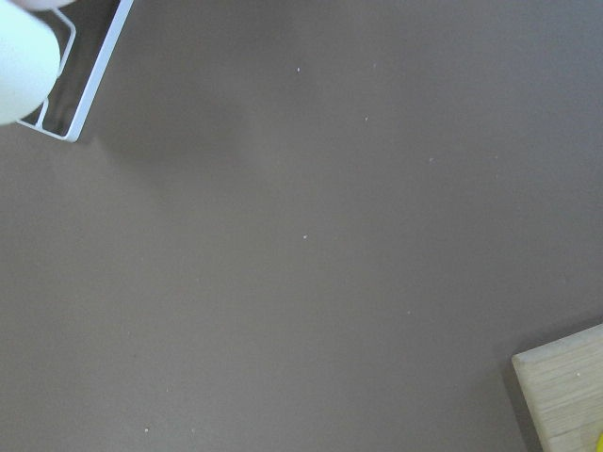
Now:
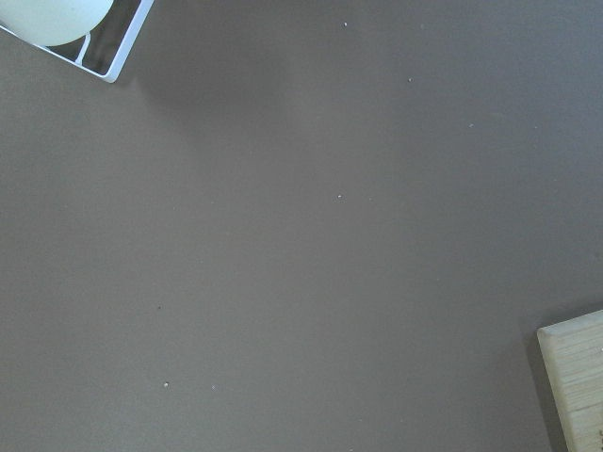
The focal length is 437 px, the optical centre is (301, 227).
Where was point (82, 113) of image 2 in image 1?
[46, 174]
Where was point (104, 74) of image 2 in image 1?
[64, 135]
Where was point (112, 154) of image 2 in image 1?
[79, 213]
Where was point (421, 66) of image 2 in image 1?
[377, 104]
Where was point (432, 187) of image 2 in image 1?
[397, 223]
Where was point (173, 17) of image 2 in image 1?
[129, 74]
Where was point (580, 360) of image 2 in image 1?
[556, 386]
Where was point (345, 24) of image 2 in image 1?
[298, 69]
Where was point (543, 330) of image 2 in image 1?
[517, 358]
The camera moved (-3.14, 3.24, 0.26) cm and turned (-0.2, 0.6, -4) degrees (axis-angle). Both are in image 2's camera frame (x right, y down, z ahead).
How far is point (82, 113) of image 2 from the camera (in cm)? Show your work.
Same point in image 1: (46, 174)
Lens distortion: small
With the camera's turn undone = (46, 174) rotated by (0.2, -0.6, 4) degrees = (44, 154)
Disparity in y = 154 - 113 = 41 px
Pixels from centre = 154 - 227 = -73 px
Depth = (focal length · move down - pixels from centre · move ahead) / disparity = (437 · 3.24 - (-73) · 0.26) / 41 = (1415.88 - (-18.98)) / 41 = 1434.86 / 41 = 35.0 cm
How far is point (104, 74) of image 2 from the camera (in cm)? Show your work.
Same point in image 1: (64, 135)
Lens distortion: small
With the camera's turn undone = (64, 135) rotated by (0.2, -0.6, 4) degrees = (65, 116)
Disparity in y = 116 - 74 = 42 px
Pixels from centre = 116 - 227 = -111 px
Depth = (focal length · move down - pixels from centre · move ahead) / disparity = (437 · 3.24 - (-111) · 0.26) / 42 = (1415.88 - (-28.86)) / 42 = 1444.74 / 42 = 34.4 cm
